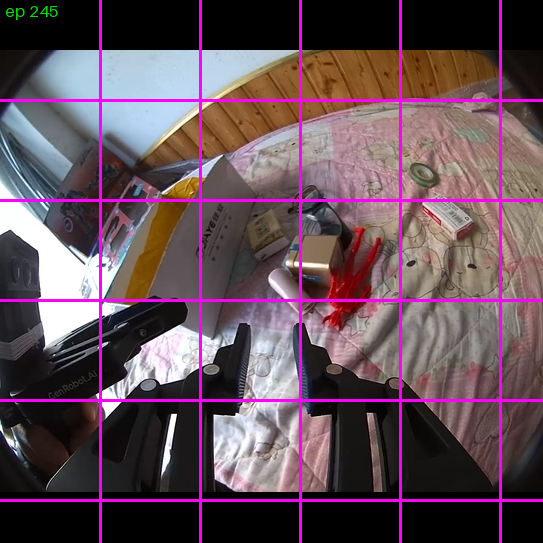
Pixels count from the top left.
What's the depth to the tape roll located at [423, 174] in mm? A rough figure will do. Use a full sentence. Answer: The camera sees the tape roll located at [423, 174] at a depth of 229 millimetres.
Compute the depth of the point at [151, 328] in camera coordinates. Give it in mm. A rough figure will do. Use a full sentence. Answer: The estimated depth of the point at [151, 328] from the camera is 116 millimetres.
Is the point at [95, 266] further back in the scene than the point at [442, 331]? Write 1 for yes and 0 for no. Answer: 1
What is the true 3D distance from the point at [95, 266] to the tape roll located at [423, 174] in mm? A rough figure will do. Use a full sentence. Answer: The tape roll located at [423, 174] lies at a distance from the point at [95, 266] of about 1072 millimetres.
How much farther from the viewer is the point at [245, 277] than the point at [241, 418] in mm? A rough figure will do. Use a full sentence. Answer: The range offset of the point at [245, 277] beyond the point at [241, 418] is 121 millimetres.
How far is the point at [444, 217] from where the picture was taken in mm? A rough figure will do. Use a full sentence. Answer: By my estimate, the point at [444, 217] is 177 millimetres from the camera.
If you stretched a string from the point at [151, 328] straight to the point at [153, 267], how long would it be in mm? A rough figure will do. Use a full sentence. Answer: The real-world distance between the point at [151, 328] and the point at [153, 267] is approximately 381 millimetres.
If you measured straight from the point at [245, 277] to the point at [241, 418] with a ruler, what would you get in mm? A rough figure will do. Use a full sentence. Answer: In the real scene, the point at [245, 277] and the point at [241, 418] are separated by 205 millimetres, point to point.
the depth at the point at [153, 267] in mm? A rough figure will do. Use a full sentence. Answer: The point at [153, 267] appears at a camera distance of 439 millimetres.
